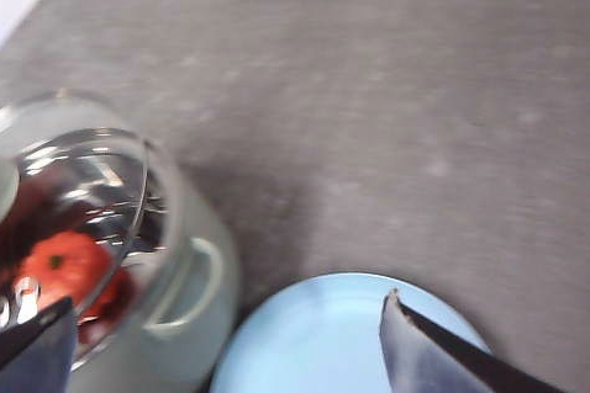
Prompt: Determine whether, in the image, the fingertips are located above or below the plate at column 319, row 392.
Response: In the image, the fingertips are above the plate at column 319, row 392.

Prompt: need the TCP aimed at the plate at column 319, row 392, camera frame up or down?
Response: Going by the hand-eye camera, the hand must shift toward the plate at column 319, row 392 down.

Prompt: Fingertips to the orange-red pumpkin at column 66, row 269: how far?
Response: From the fingertips, the distance to the orange-red pumpkin at column 66, row 269 comes to 33.2 cm.

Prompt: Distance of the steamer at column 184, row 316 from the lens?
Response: Seen from the camera, the steamer at column 184, row 316 lies at a depth of 35.0 cm.

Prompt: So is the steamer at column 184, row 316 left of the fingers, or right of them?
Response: The lateral correction needed for the steamer at column 184, row 316 is to the left.

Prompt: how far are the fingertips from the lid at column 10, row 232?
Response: From the end effector fingertips to the lid at column 10, row 232 it is 40.7 cm.

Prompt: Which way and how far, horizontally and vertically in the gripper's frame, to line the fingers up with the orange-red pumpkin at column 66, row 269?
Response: The sideways and vertical offset from the gripper's axis to the orange-red pumpkin at column 66, row 269 is 12.8 cm to the left and 13.4 cm down.

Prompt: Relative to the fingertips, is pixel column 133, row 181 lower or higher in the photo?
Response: In the photo, pixel column 133, row 181 appears higher than the fingertips.

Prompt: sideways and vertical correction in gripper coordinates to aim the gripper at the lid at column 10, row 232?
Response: The alignment correction needed for the lid at column 10, row 232 in the end effector's frame is 19.2 cm to the left and 12.9 cm down.

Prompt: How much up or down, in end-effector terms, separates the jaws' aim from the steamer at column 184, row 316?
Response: In the gripper frame, the vertical correction needed to align with the steamer at column 184, row 316 is 12.0 cm down.

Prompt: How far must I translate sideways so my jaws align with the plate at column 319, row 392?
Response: Centering the tool tip on the plate at column 319, row 392 calls for a sideways translation of 6.7 cm to the right.

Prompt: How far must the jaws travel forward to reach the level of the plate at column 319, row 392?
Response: Along the gripper's pointing direction, the plate at column 319, row 392 lies ahead of the fingertips by 21.8 cm.

